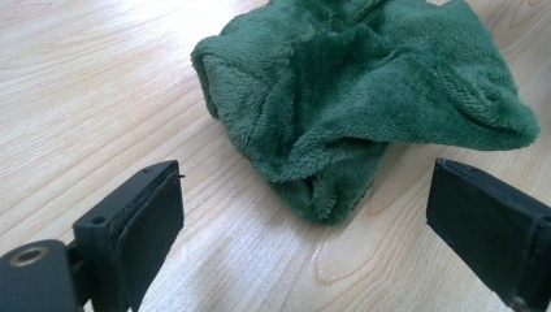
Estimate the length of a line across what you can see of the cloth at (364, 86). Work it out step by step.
Real size: about 13.1 cm
Edge pixels: (231, 140), (491, 36)
Apparent size = sqrt((491 - 231)^2 + (140 - 36)^2) = 280 px
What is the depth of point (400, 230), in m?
0.14
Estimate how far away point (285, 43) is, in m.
0.12
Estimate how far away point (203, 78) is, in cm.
13.6
